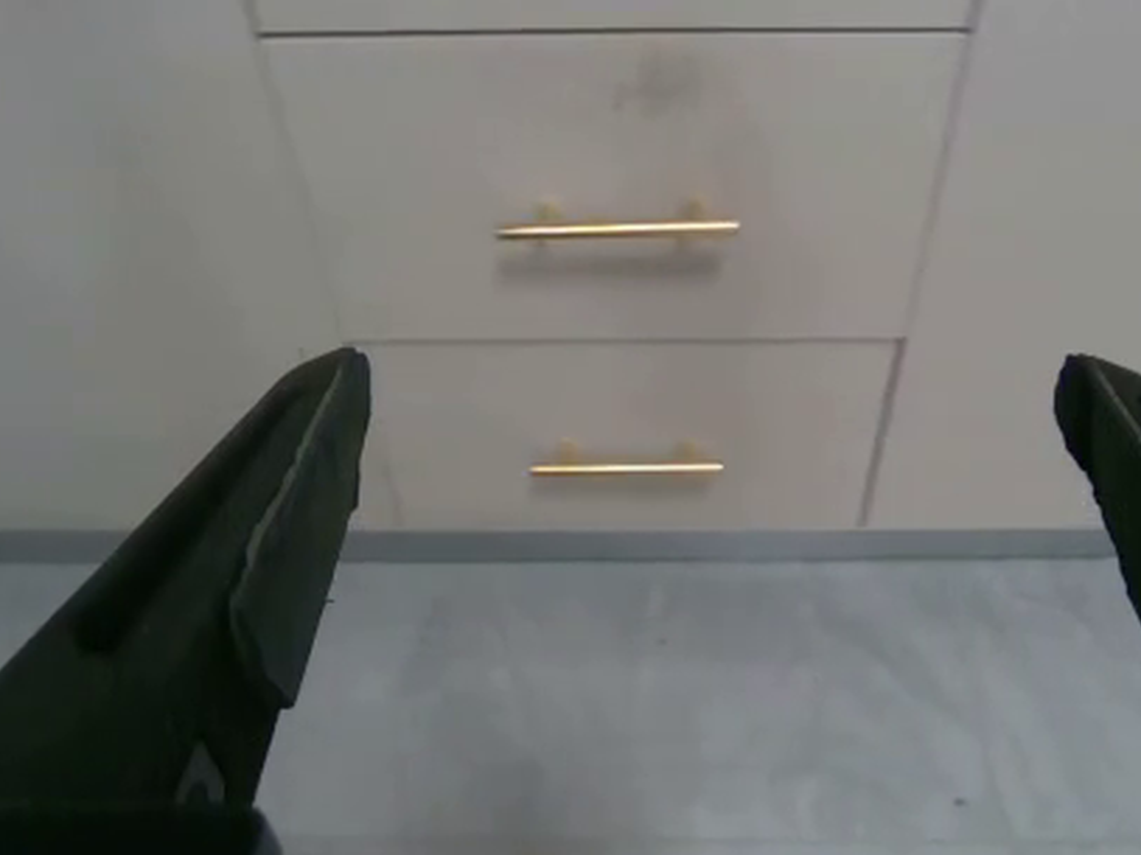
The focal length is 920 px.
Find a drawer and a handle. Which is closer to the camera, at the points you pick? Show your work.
Drawer: at (772, 127), depth ≈ 52.6 cm
Handle: at (691, 463), depth ≈ 69.6 cm
Comparison: 52.6 < 69.6
Answer: drawer
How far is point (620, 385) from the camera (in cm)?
66.0
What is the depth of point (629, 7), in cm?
48.2
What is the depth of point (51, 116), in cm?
53.1
